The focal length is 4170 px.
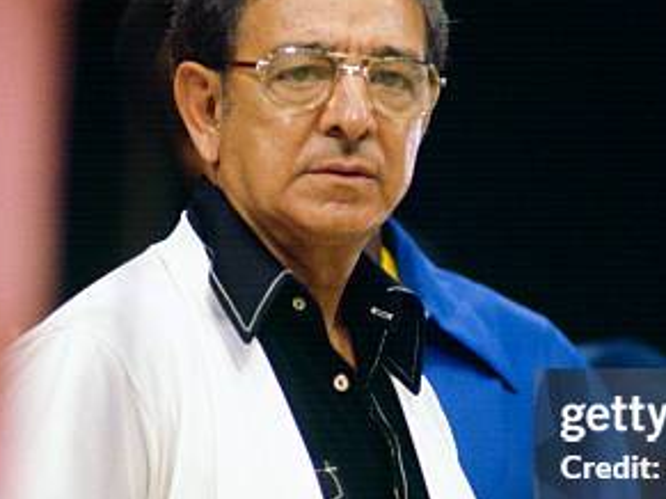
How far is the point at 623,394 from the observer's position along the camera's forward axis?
17.0 feet

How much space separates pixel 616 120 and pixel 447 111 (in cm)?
23

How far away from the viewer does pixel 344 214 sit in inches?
188

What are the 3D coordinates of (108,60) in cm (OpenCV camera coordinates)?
(-28, -23, 512)

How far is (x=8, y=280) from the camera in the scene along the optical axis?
501 cm

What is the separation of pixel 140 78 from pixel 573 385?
653 millimetres

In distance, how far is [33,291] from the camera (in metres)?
5.01

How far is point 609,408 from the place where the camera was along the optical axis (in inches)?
203

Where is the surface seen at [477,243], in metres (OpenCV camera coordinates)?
(0.18, -0.01, 5.22)

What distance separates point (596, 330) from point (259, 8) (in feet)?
2.35

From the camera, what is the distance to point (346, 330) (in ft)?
16.2

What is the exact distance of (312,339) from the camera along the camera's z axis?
486 centimetres

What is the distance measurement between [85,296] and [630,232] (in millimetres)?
755

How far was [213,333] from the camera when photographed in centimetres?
483

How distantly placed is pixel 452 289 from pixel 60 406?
67 cm

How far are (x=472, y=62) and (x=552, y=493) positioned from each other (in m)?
0.57

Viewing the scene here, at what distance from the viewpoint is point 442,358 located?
200 inches

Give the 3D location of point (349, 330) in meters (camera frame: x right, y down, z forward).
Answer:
(0.02, 0.10, 4.95)
